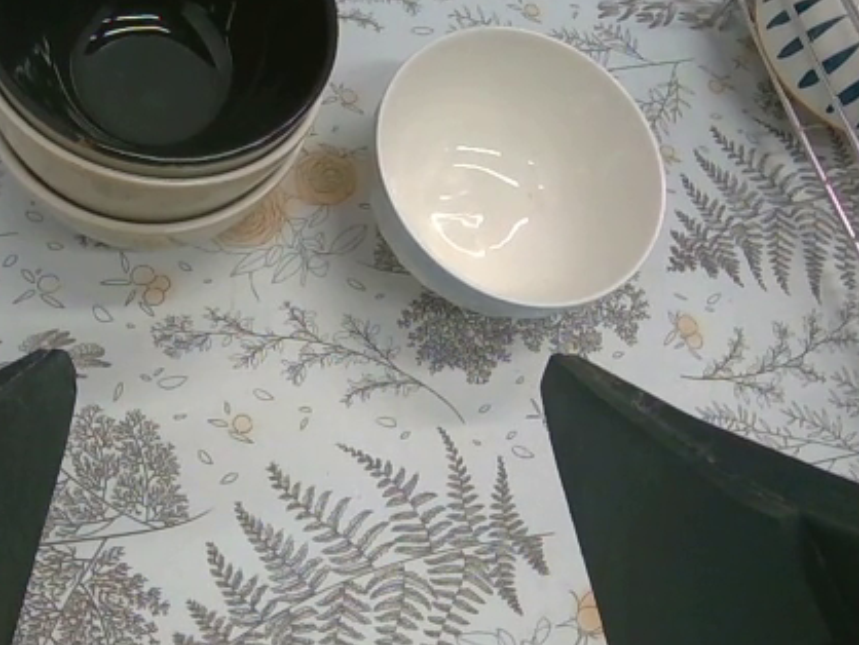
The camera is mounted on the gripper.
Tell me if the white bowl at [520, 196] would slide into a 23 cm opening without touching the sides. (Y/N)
Y
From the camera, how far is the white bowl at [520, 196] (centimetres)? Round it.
35 cm
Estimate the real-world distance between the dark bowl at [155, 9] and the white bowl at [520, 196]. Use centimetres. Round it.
17 cm
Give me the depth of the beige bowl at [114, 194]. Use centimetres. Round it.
25 cm
